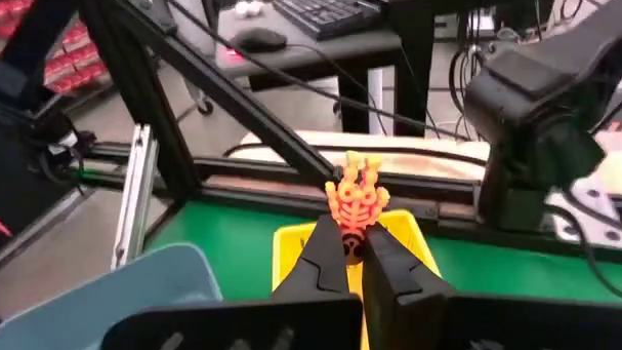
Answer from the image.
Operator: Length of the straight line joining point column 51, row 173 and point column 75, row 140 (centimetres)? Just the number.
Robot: 6
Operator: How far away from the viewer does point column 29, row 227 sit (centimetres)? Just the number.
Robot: 159
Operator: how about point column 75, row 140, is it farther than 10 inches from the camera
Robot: Yes
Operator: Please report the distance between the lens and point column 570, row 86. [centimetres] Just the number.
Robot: 20
